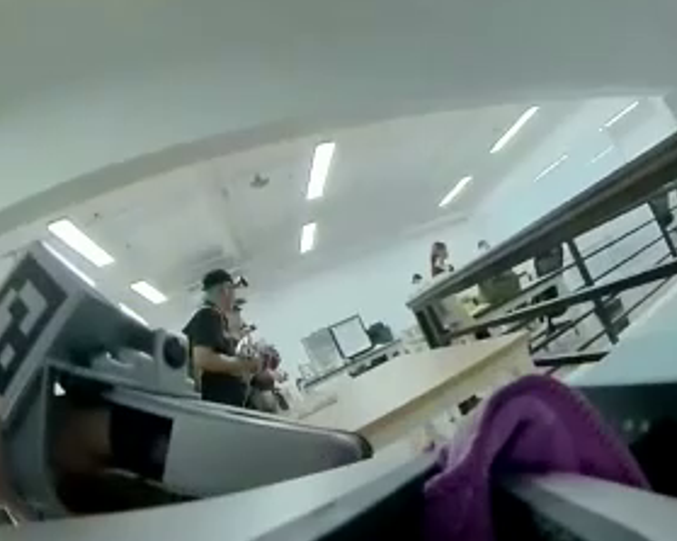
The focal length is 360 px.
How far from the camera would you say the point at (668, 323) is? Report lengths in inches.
14 in.
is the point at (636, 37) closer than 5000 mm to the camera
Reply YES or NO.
YES.
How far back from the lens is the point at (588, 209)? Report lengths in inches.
28 in.
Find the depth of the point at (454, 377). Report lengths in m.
0.86 m.
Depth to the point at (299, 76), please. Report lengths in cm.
210 cm.
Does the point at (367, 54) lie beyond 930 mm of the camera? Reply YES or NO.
YES.
